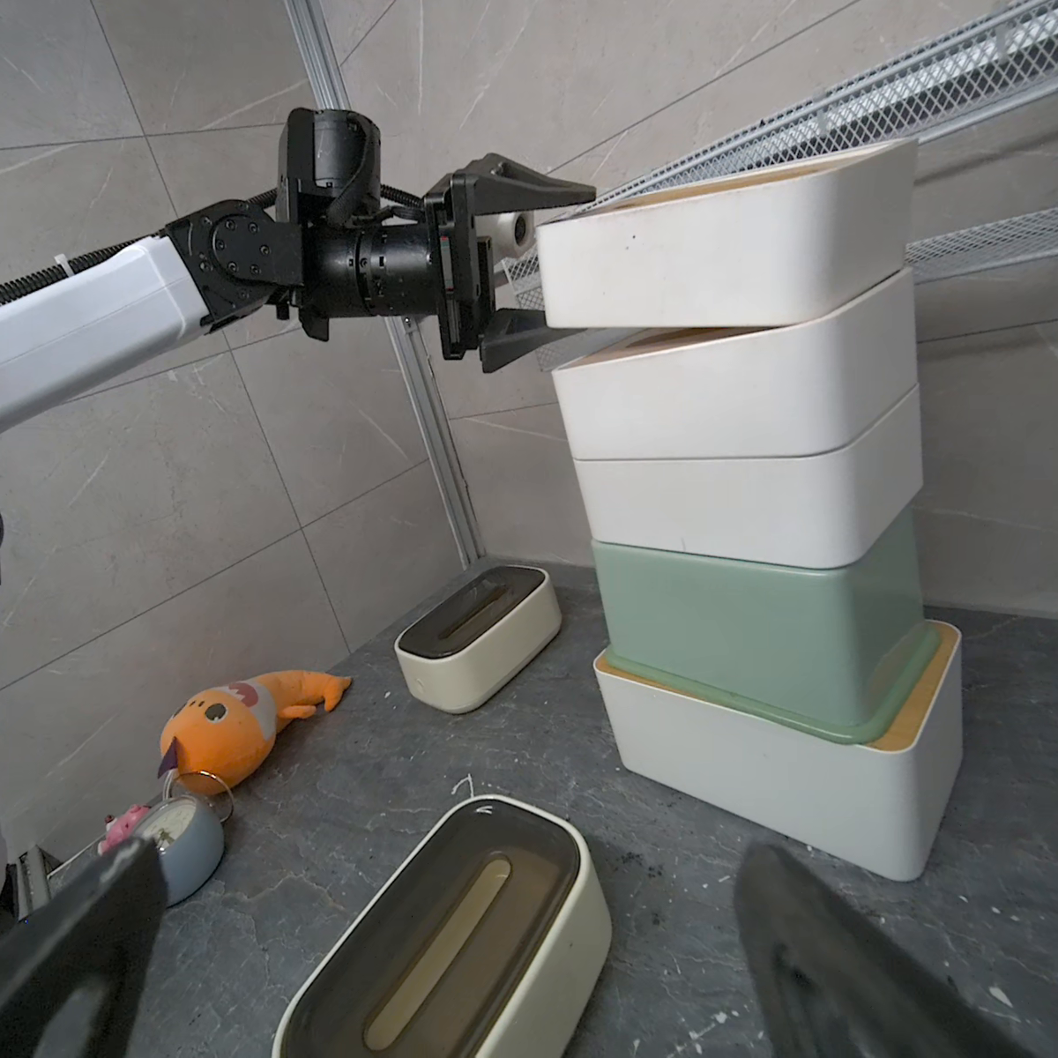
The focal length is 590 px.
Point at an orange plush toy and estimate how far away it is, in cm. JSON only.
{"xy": [220, 733], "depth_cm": 61.6}
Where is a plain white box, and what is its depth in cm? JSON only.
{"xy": [762, 248], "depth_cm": 27.0}
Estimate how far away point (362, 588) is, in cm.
93.8
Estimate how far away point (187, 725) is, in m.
0.615
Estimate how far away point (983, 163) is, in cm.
44.0
